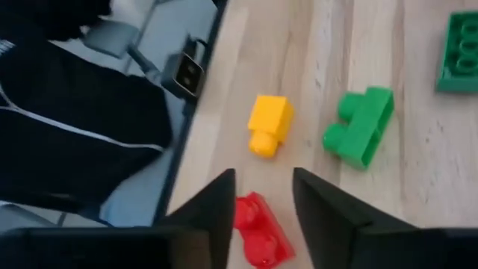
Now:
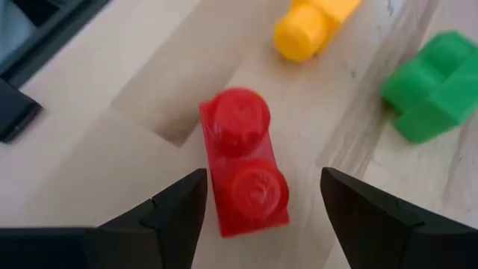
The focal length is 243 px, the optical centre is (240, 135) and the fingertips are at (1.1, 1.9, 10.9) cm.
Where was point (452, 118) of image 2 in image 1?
[356, 157]
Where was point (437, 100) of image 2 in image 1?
[343, 149]
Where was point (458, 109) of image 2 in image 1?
[357, 150]
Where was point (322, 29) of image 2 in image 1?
[270, 138]
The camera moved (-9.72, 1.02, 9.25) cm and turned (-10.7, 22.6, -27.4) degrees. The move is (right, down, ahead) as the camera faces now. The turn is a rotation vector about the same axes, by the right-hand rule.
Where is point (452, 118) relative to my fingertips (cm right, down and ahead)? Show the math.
In image 1: (356, 157)
Lens distortion: small
With the camera's turn undone = (356, 157) rotated by (10.7, -22.6, 27.4) degrees = (245, 137)
Parallax in x = 245 - 452 = -207 px
Pixels from centre = 245 - 240 = 5 px
Depth = (focal length * move right - pixels from centre * move ahead) / parallax = (243 * (-9.72) - 5 * 9.25) / (-207) = (-2361.96 - 46.25) / (-207) = -2408.21 / (-207) = 11.6 cm
Right of the camera ~ 10.3 cm
Down from the camera ~ -0.8 cm
Offset = (right, down, depth) - fingertips = (10.3, -0.8, 11.6) - (1.1, 1.9, 10.9) = (9.2, -2.7, 0.7) cm
Would the fingertips close on that exact spot? no
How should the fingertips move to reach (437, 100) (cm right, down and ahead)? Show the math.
In image 1: (343, 149)
Lens distortion: small
With the camera's turn undone = (343, 149) rotated by (10.7, -22.6, 27.4) degrees = (238, 126)
Parallax in x = 238 - 437 = -199 px
Pixels from centre = 238 - 240 = -2 px
Depth = (focal length * move right - pixels from centre * move ahead) / parallax = (243 * (-9.72) - (-2) * 9.25) / (-199) = (-2361.96 - (-18.5)) / (-199) = -2343.46 / (-199) = 11.8 cm
Right of the camera = (x - centre x) * depth / focal length = (437 - 240) * 11.8 / 243 = 9.6 cm
Down from the camera = (y - centre y) * depth / focal length = (100 - 135) * 11.8 / 243 = -1.7 cm
Offset = (right, down, depth) - fingertips = (9.6, -1.7, 11.8) - (1.1, 1.9, 10.9) = (8.5, -3.6, 0.9) cm
Would the fingertips close on that exact spot? no
